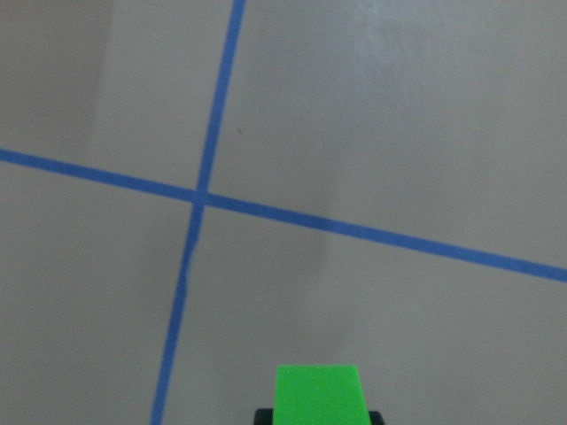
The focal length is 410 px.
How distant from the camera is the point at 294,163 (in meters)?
0.320

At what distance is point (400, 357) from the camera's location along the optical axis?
12.44 inches

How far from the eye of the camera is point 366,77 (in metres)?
0.315

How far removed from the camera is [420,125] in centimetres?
31.3

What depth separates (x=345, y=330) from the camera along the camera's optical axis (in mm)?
319

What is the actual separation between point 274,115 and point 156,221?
0.413 feet

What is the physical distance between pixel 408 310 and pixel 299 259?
0.092 m

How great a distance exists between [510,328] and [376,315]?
0.333 ft

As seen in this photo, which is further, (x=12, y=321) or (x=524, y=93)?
(x=12, y=321)

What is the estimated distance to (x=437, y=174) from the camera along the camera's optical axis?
313 millimetres

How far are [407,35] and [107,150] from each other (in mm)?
251

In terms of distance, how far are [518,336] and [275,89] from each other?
0.870 feet

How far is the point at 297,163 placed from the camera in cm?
31.9

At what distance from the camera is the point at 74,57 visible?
1.081 ft

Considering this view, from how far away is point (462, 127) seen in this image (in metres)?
0.311

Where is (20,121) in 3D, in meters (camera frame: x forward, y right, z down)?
(0.333, -0.215, -0.073)

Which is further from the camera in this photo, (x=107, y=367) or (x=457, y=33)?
(x=107, y=367)

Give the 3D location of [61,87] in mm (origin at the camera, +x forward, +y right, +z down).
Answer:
(331, -180, -100)

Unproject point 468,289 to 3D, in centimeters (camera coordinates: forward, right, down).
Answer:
(31.2, 14.0, 5.9)

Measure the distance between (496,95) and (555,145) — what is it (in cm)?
5.8
